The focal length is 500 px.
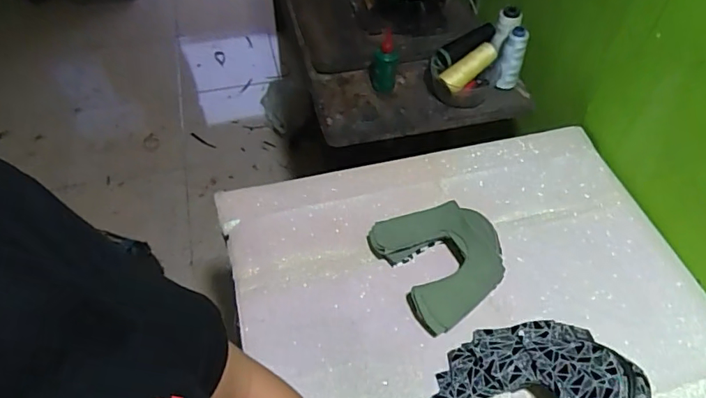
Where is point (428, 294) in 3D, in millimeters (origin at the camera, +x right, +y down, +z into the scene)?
(95, 119, 626)

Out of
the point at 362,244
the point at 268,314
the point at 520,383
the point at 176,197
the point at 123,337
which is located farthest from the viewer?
the point at 176,197

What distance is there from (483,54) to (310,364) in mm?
595

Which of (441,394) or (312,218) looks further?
(312,218)

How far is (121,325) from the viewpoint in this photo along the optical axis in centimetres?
22.4

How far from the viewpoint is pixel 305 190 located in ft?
2.481

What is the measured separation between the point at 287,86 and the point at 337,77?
91.4 centimetres

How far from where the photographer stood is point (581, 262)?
2.279 feet

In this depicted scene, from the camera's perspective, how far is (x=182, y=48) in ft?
7.165

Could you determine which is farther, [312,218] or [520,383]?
[312,218]

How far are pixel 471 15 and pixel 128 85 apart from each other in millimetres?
1396

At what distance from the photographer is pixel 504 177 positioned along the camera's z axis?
78.7 cm

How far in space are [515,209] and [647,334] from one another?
0.233 meters

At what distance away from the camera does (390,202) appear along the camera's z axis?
0.748 meters

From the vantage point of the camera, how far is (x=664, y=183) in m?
0.718

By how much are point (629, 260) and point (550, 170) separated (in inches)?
7.00

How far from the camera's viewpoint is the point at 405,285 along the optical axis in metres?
0.672

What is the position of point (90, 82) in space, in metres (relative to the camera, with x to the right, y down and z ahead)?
(-0.962, -0.425, 1.837)

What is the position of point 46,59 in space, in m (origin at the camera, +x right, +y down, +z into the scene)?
(-1.133, -0.517, 1.855)

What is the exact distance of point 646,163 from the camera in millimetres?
740

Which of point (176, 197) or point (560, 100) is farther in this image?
point (176, 197)

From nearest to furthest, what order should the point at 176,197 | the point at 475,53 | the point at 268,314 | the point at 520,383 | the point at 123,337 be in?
the point at 123,337
the point at 520,383
the point at 268,314
the point at 475,53
the point at 176,197

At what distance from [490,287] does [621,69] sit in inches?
15.71
